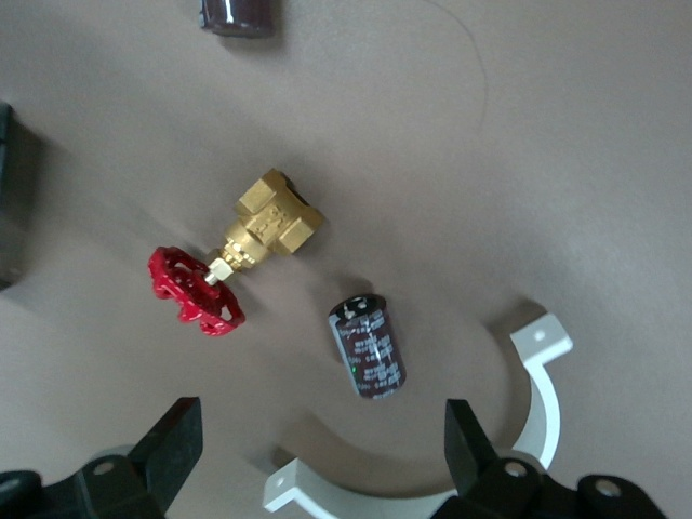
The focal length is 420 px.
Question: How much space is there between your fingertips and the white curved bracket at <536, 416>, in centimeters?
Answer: That's about 13.6 cm.

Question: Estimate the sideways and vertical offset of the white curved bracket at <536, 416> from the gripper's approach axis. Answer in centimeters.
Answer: You'd move 11.5 cm right and 2.9 cm down.

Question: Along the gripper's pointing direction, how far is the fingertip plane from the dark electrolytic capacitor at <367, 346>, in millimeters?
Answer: Looks like 40 mm.

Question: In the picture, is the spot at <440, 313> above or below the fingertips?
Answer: In the picture, the spot at <440, 313> is above the fingertips.

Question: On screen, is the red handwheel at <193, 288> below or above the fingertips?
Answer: The red handwheel at <193, 288> appears above the fingertips in the frame.

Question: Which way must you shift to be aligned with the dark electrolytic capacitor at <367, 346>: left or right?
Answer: I'm going with right.

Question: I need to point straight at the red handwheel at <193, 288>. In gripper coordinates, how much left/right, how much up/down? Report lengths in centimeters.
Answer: Move 5.9 cm left and 5.0 cm up.

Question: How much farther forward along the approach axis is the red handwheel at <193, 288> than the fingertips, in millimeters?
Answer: Around 26 mm to go.

